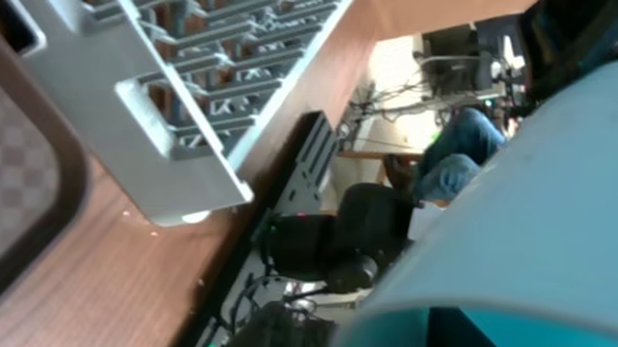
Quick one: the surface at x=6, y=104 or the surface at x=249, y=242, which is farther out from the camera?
the surface at x=249, y=242
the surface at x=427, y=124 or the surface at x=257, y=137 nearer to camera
the surface at x=257, y=137
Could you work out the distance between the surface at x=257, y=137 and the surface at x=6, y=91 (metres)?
about 0.214 m
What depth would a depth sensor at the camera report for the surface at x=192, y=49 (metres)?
about 0.405 m
